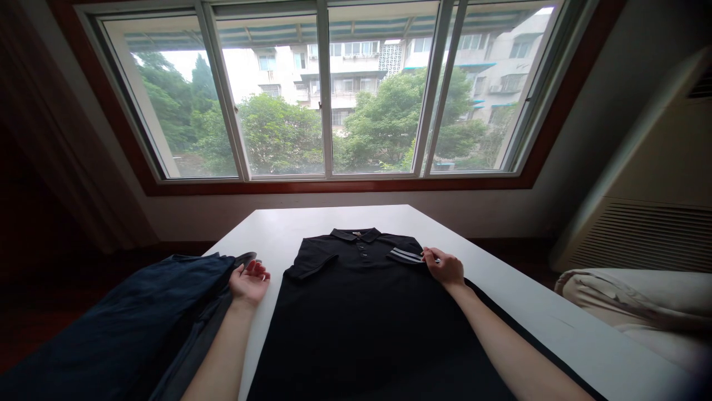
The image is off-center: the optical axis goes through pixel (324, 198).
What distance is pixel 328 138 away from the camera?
128.4 centimetres

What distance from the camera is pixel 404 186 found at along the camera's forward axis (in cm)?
153.5

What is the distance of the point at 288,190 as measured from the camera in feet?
5.387

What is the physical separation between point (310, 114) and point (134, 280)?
834.1cm

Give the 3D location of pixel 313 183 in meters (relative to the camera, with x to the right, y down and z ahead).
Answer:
(-0.100, -0.179, 1.510)

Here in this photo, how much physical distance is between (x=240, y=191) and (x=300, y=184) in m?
0.590

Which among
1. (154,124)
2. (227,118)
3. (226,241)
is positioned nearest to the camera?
(226,241)

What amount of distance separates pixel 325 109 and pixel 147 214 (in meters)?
2.239

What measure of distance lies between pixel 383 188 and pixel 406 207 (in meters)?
0.645

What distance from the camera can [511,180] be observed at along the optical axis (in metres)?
1.525

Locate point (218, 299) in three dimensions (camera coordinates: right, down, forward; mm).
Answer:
(-235, 292, 382)

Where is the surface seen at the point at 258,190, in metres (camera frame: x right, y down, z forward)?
(-0.626, -0.108, 1.632)

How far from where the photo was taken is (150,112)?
141.8cm

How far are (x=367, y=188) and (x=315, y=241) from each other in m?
1.103

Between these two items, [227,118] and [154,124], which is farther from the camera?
[154,124]

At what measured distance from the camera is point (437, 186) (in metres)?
1.538

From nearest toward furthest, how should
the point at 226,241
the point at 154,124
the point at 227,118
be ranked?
the point at 226,241 < the point at 227,118 < the point at 154,124

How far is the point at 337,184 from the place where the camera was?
1.525 meters

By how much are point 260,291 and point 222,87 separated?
1.577 meters

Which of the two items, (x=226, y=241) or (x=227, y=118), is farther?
(x=227, y=118)

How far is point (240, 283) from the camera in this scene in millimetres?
389

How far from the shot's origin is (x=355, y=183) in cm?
153.1
